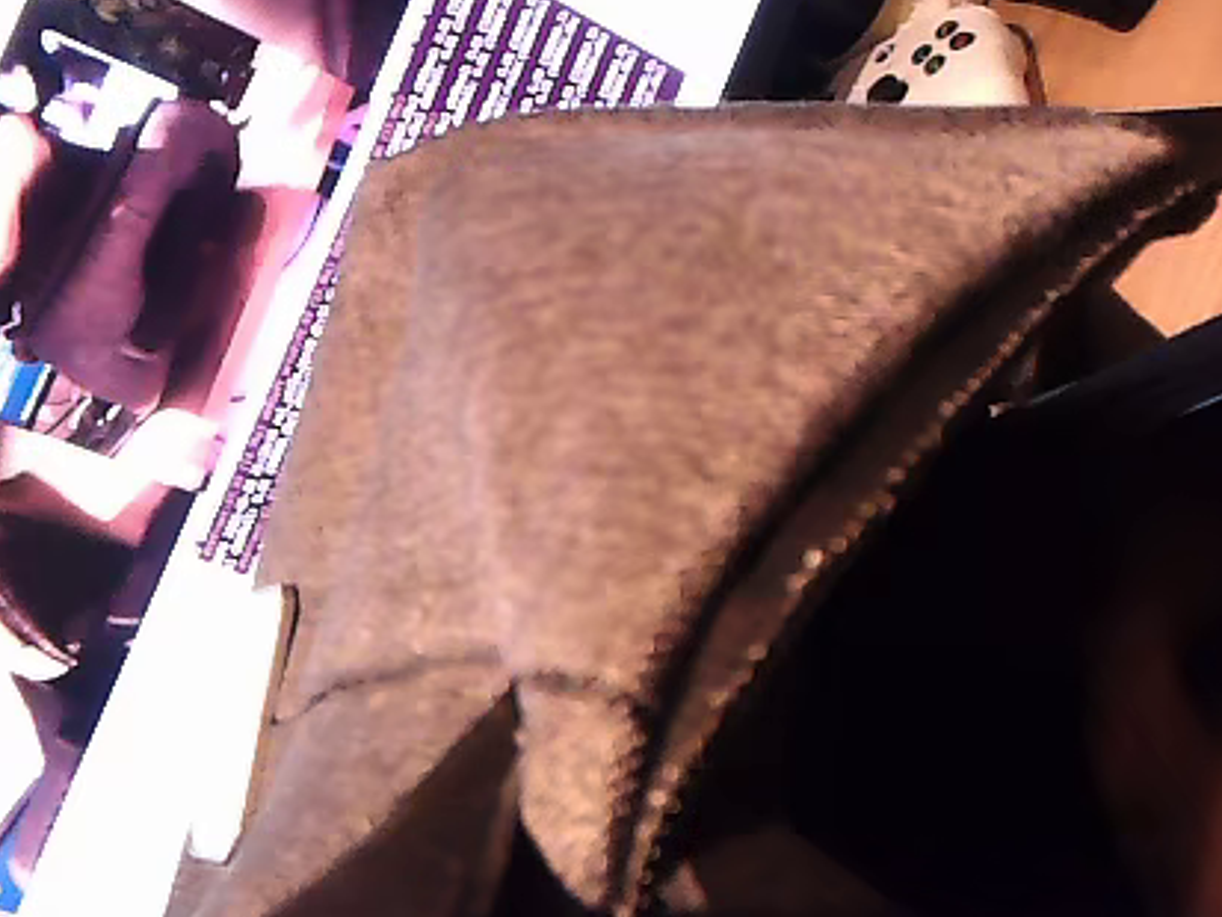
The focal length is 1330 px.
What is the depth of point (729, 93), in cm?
59.4
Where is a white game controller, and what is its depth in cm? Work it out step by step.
Pixel: (957, 54)
Edges: (871, 54), (1025, 54)
Size in the image = 1025 - 871 = 154 px
Real size ≈ 7.1 cm
Distance from the camera = focal length * real size / size in the image = 1330 * 7.1 / 154 = 61.3 cm
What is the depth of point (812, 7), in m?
0.64
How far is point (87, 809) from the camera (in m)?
0.53
